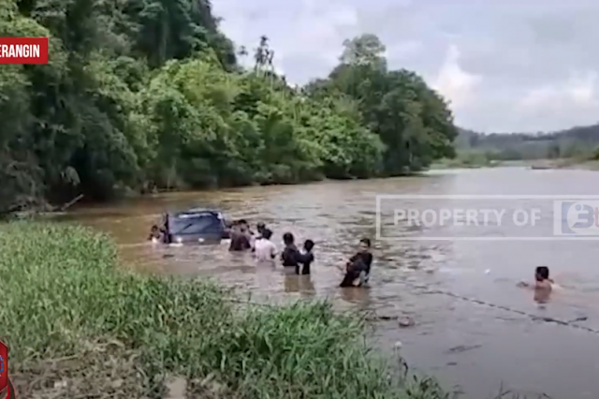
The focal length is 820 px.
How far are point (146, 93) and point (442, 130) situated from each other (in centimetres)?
4437

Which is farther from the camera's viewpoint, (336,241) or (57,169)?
(57,169)

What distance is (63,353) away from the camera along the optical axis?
592 centimetres

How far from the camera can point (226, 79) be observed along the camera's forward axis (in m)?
49.1

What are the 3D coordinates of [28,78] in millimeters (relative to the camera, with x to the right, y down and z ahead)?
(-7743, -3464, 23297)

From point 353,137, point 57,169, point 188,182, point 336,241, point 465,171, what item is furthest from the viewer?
point 465,171

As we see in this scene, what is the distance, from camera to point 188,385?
218 inches

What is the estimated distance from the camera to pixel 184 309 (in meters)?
7.44

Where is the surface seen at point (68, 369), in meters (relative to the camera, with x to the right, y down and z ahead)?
(-1.59, 1.17, 5.63)

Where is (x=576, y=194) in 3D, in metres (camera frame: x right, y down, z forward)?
(12.51, -0.23, 36.88)

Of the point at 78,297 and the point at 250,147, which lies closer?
the point at 78,297

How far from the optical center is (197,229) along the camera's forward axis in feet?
59.2

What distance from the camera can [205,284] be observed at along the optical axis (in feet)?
30.6

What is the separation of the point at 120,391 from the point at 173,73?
42.0 meters

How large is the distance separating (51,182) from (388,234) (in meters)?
12.4

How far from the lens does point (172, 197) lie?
36500 mm

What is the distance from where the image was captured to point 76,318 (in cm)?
676

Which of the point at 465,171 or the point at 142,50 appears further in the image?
the point at 465,171

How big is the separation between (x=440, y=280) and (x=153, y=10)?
152ft

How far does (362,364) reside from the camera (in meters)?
6.15

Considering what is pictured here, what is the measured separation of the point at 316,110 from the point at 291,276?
4989 centimetres

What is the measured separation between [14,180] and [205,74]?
24430mm

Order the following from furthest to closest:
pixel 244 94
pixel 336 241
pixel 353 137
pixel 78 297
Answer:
pixel 353 137, pixel 244 94, pixel 336 241, pixel 78 297
